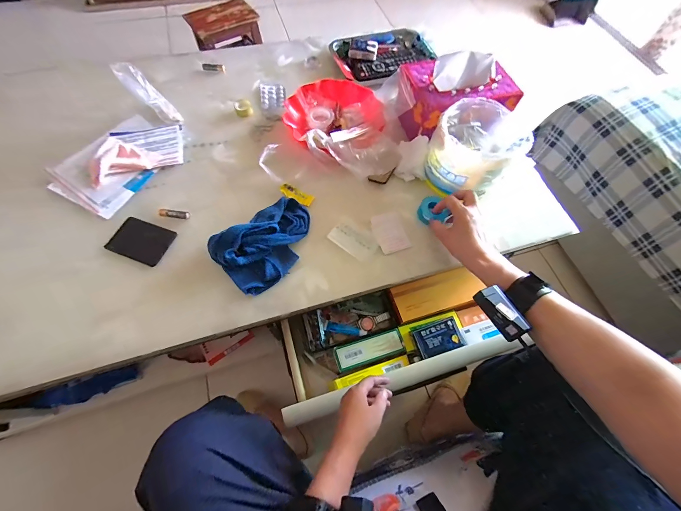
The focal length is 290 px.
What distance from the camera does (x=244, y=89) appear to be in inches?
26.28

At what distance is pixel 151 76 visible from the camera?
648mm

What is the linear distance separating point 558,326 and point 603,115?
783mm

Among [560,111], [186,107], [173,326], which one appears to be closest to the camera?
[173,326]

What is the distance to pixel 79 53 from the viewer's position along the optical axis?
93.2cm

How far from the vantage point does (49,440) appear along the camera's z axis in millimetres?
846

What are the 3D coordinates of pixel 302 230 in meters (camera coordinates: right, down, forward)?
(-0.065, -0.042, 0.489)

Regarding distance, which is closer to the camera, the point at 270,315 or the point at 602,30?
the point at 270,315

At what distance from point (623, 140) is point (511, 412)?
76.2 cm

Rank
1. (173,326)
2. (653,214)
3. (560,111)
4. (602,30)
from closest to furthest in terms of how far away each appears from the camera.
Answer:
(173,326) → (653,214) → (560,111) → (602,30)

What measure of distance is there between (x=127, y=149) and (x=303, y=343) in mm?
523

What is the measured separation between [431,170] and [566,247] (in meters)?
0.785

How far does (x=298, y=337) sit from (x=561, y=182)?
0.962 m

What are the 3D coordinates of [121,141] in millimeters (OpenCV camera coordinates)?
(-431, -224, 566)

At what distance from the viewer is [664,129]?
75.1 cm

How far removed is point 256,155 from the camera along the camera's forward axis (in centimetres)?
57.7

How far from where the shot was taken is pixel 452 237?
473mm

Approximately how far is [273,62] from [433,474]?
0.942 m

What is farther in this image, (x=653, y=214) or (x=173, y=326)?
(x=653, y=214)

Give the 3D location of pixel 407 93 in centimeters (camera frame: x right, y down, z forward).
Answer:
(12.6, -30.3, 53.9)

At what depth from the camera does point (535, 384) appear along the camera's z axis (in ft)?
1.688

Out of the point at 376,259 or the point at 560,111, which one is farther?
the point at 560,111

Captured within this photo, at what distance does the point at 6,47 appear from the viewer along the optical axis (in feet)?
2.726
